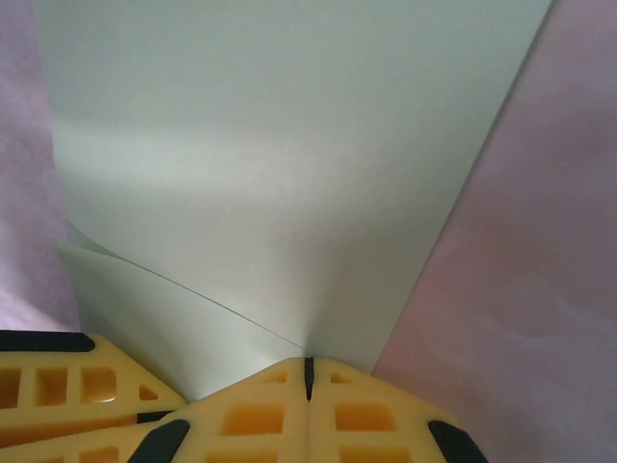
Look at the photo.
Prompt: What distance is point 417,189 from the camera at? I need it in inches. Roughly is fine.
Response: 3 inches, roughly.

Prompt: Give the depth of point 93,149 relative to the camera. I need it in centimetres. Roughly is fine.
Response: Maybe 10 centimetres.

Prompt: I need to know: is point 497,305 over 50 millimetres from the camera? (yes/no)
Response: yes

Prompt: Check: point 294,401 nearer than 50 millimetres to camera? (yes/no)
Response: no

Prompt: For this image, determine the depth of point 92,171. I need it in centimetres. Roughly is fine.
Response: It's 11 centimetres away.

